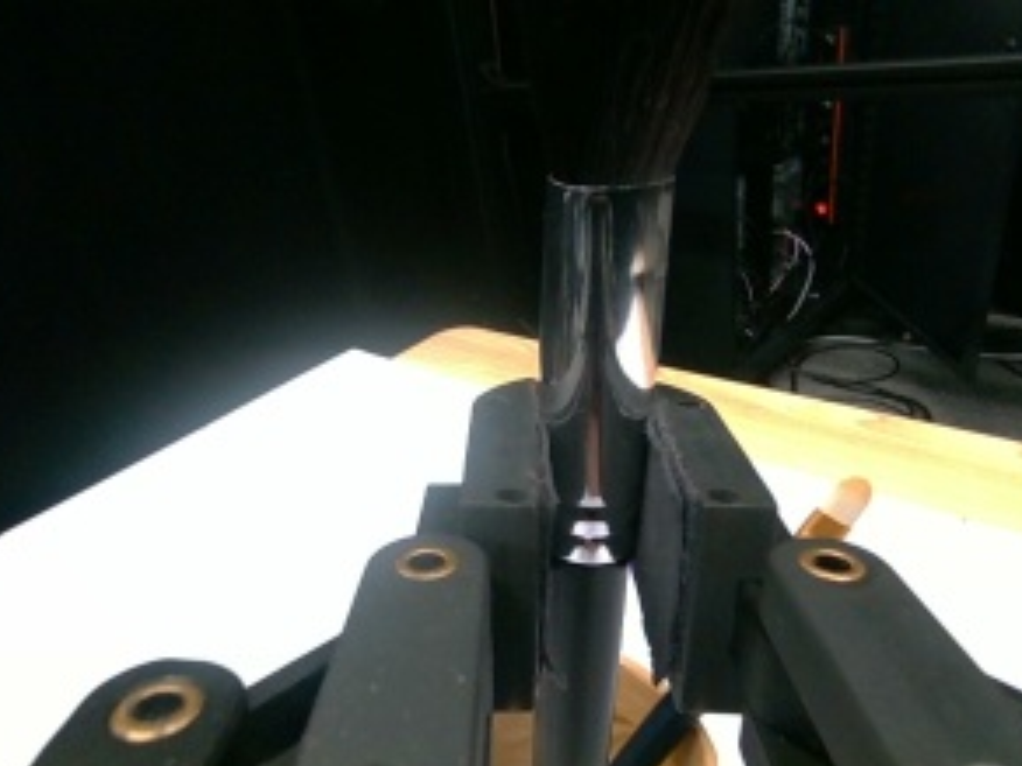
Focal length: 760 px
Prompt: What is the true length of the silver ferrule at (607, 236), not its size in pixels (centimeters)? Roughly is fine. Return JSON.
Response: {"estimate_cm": 4}

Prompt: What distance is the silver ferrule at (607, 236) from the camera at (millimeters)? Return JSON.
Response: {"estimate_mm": 81}

